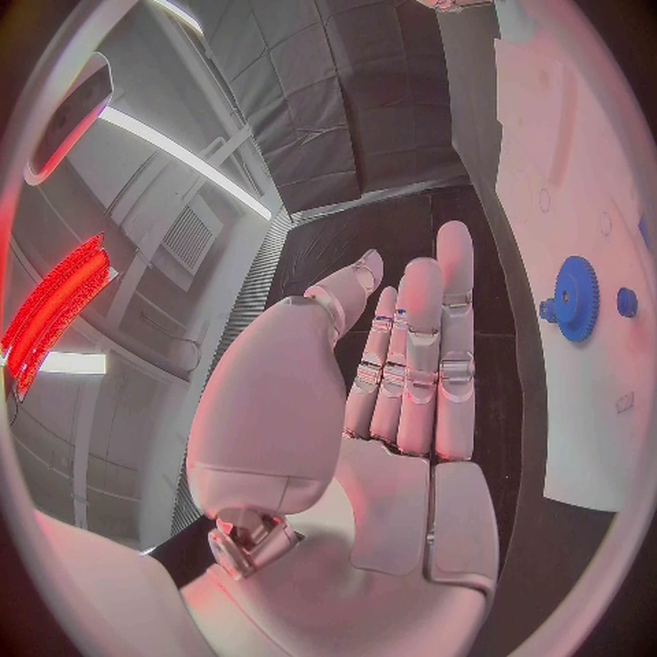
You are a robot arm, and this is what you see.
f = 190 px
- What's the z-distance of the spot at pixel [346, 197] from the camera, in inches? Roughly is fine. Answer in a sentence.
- From the lens, the spot at pixel [346, 197] is about 48 inches away.
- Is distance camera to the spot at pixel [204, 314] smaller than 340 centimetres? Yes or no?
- yes
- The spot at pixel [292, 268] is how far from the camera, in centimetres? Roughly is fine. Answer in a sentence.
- From the viewpoint of this photo, the spot at pixel [292, 268] is 122 centimetres away.
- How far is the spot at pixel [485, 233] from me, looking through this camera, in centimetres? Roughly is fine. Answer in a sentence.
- The distance between the lens and the spot at pixel [485, 233] is 71 centimetres.
